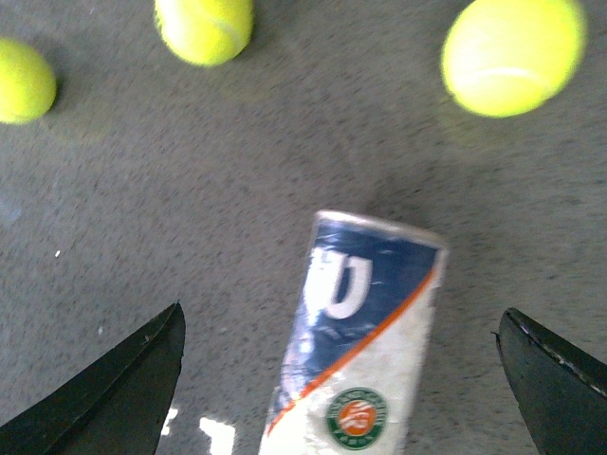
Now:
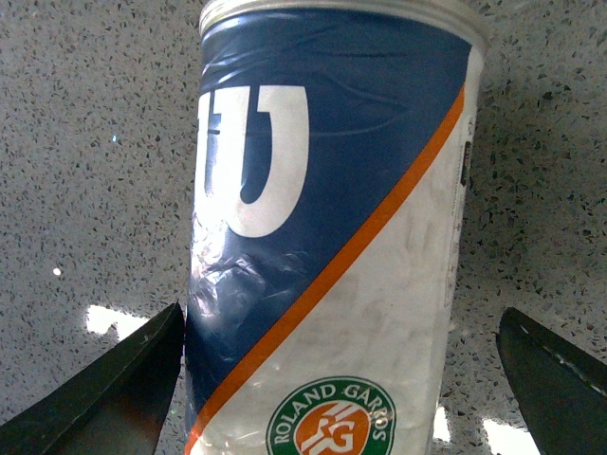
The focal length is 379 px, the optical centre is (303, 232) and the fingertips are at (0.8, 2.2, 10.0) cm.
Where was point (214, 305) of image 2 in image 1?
[312, 345]
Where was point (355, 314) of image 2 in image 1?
[376, 359]
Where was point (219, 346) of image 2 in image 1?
[313, 364]
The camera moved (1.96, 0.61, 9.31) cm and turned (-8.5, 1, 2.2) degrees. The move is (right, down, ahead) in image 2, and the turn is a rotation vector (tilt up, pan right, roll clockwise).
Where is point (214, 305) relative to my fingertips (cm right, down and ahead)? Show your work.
Same point in image 1: (312, 345)
Lens distortion: small
With the camera's turn undone = (312, 345) rotated by (8.5, -1, -2.2) degrees = (308, 286)
Parallax in x = 308 − 214 = 94 px
Pixels from centre = 308 − 303 = 5 px
Depth = (focal length × move right − pixels from centre × move ahead) / parallax = (379 × 1.96 − 5 × 9.31) / 94 = (742.84 − 46.55) / 94 = 696.29 / 94 = 7.4 cm
Right of the camera = (x − centre x) × depth / focal length = (214 − 303) × 7.4 / 379 = -1.7 cm
Down from the camera = (y − centre y) × depth / focal length = (305 − 232) × 7.4 / 379 = 1.4 cm
From the fingertips = (right, down, depth) − fingertips = (-1.7, 1.4, 7.4) − (0.8, 2.2, 10.0) = (-2.5, -0.8, -2.6) cm
Between the fingers? no
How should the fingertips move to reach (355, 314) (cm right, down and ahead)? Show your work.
Same point in image 1: (376, 359)
Lens distortion: too large to triangulate
Depth by eye ≈ 7.6 cm
Right of the camera = (x − centre x) × depth / focal length = (355 − 303) × 7.6 / 379 = 1.0 cm
Down from the camera = (y − centre y) × depth / focal length = (314 − 232) × 7.6 / 379 = 1.6 cm
From the fingertips = (right, down, depth) − fingertips = (1.0, 1.6, 7.6) − (0.8, 2.2, 10.0) = (0.2, -0.6, -2.4) cm
Between the fingers? maybe
